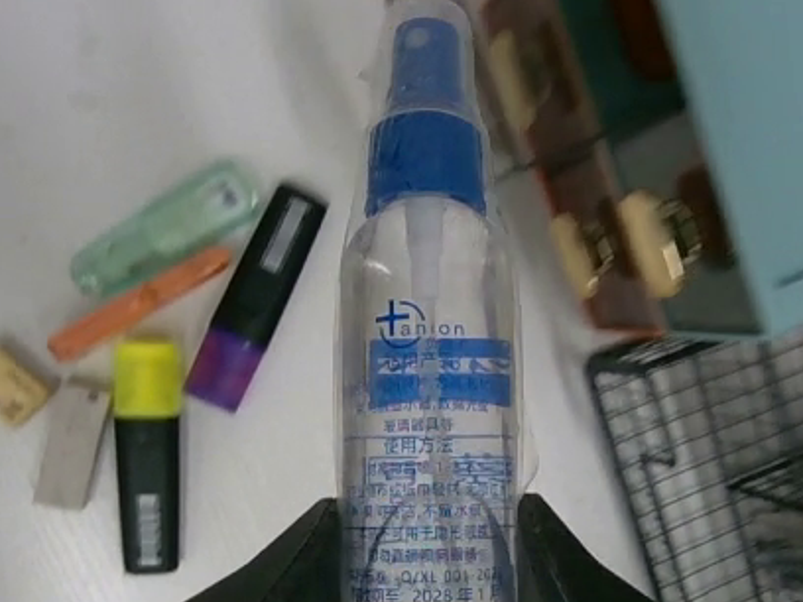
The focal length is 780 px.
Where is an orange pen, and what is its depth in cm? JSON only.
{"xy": [123, 313], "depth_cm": 32.3}
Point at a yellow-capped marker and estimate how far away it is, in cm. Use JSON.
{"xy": [148, 368], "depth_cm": 33.5}
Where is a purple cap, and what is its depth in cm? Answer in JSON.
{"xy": [227, 362], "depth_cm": 34.1}
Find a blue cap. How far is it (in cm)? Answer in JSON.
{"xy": [428, 136], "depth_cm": 13.3}
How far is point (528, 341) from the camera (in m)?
0.389
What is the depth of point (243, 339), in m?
0.341
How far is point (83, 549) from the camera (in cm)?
35.0
